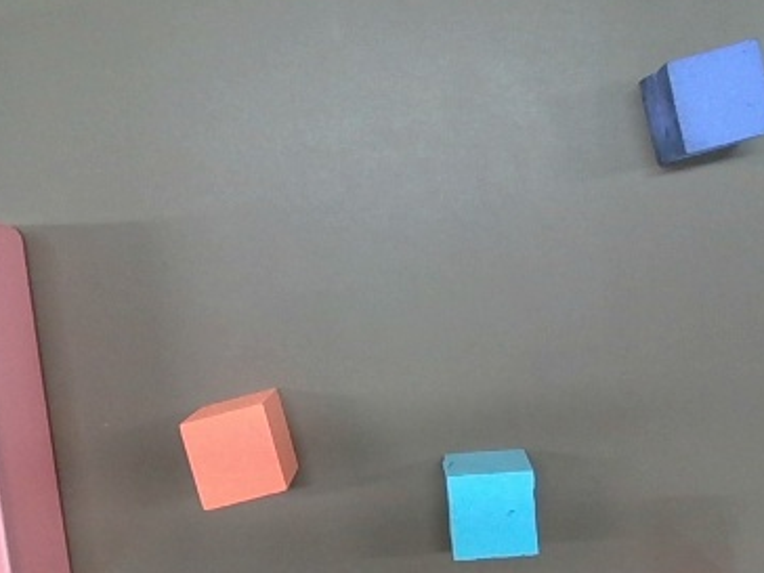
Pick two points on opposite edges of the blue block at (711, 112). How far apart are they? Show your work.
Actual span ≈ 6.0 cm
Endpoints: (695, 54), (721, 147)
Span in the image = √((721 - 695)² + (147 - 54)²) = 97 px
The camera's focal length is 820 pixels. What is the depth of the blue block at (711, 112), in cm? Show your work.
Depth = focal length · actual span / span in the image = 820 · 6.0 / 97 = 50.7 cm
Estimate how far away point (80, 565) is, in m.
0.622
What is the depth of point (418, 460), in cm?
60.3
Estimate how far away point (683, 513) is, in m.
0.601
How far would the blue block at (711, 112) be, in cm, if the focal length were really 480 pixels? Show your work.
Depth = focal length · actual span / span in the image = 480 · 6.0 / 97 = 29.7 cm
